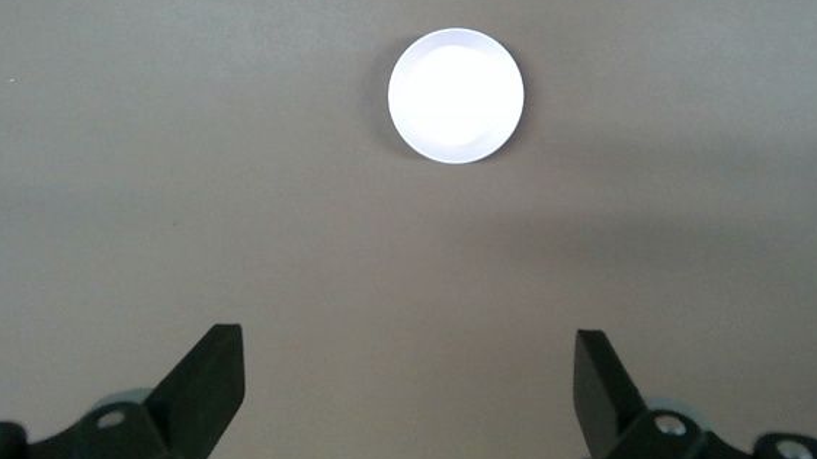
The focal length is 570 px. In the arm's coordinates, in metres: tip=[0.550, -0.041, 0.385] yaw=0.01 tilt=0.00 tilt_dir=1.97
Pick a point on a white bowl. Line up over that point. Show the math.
White bowl: at (455, 98)
Where the gripper would land: (435, 177)
Offset right in the picture ≈ 0.021 m
Offset up in the picture ≈ 0.078 m
Picture right, in the arm's axes = (cos(yaw), sin(yaw)) = (cos(0.01), sin(0.01)) = (1.000, 0.010)
Picture up, in the arm's axes = (-sin(yaw), cos(yaw)) = (-0.010, 1.000)
Move = offset right × picture right + offset up × picture up = 0.021 × (1.000, 0.010) + 0.078 × (-0.010, 1.000) = (0.020, 0.078) m
New position = tip + move = (0.550, -0.041) + (0.020, 0.078) = (0.570, 0.037) m
Distance to move = √(0.020² + 0.078²) = 0.081 m
Lined up to begin with (within 0.02 m)? 0.081 ≥ 0.02, so no
